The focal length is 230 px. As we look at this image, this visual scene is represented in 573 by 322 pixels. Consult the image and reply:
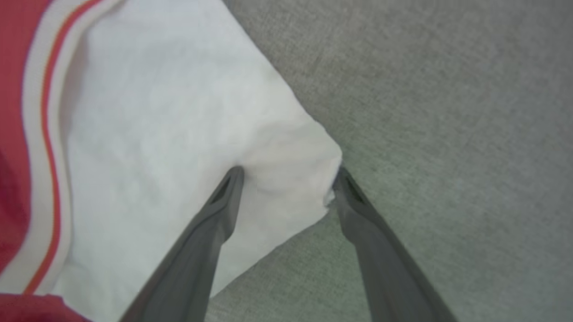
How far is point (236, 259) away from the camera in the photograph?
107mm

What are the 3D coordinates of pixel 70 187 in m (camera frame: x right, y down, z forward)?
(-0.100, 0.013, 0.100)

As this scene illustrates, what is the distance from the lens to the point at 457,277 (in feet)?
0.370

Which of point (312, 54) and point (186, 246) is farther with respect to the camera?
point (312, 54)

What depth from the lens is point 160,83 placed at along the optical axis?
0.298 feet

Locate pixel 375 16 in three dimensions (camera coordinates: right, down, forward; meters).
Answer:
(0.035, -0.057, 0.087)

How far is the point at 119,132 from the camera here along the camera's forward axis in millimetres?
95

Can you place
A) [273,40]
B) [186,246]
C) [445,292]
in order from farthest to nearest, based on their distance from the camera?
[445,292] → [273,40] → [186,246]

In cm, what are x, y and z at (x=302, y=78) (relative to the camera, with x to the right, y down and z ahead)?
(0.6, -3.3, 9.0)

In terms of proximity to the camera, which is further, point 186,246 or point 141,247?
point 141,247

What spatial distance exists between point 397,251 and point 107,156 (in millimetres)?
119

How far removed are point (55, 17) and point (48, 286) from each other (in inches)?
5.13

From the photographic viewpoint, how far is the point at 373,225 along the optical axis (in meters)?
0.074

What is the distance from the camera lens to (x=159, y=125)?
94 millimetres

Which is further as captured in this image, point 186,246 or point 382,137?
point 382,137

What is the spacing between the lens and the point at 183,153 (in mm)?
97

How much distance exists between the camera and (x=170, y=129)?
0.311ft

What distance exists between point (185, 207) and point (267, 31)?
0.083 meters

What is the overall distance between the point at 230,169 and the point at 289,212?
0.033m

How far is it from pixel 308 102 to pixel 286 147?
2.1 centimetres

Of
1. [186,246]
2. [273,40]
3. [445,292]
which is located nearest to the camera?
[186,246]

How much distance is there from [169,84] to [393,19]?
94 mm

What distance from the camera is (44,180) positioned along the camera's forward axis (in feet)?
0.319
